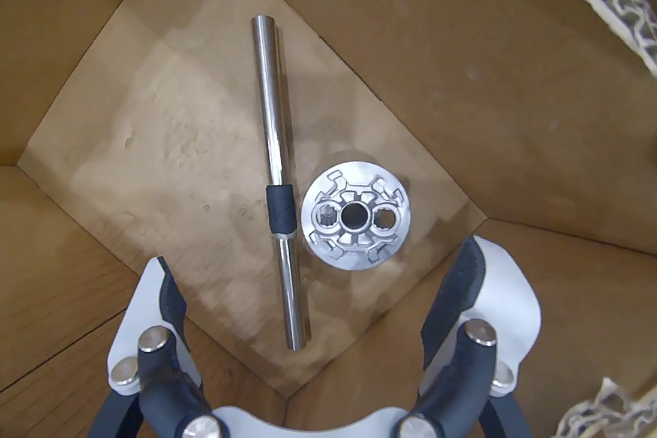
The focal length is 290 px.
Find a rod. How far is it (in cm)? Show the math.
Location: (282, 215)
Edges: (260, 15), (296, 350)
Size in pixels = √((296 - 260)² + (350 - 15)²) = 337 px
Physical size ≈ 22.9 cm
Distance = focal length × physical size / size in pixels = 290 × 22.9 / 337 = 19.7 cm
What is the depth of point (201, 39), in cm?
19.0
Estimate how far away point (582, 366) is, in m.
0.094
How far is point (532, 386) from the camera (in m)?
0.105
